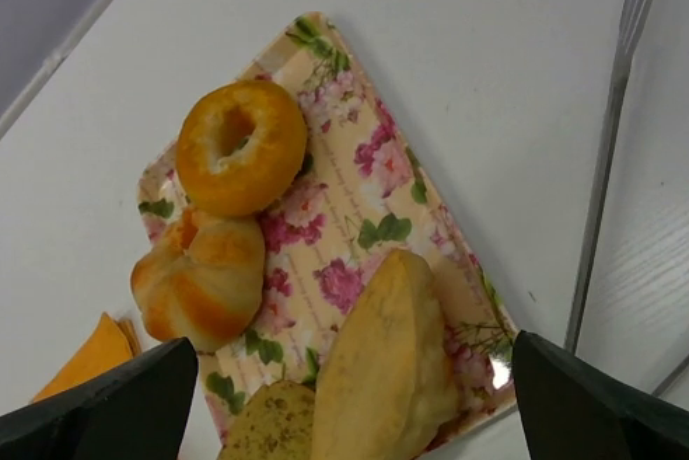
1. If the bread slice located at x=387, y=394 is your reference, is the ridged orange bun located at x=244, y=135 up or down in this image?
up
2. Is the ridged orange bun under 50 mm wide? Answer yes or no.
no
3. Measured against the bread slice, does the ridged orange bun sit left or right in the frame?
left
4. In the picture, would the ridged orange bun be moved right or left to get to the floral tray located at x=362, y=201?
right
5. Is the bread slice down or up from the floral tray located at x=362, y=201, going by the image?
down
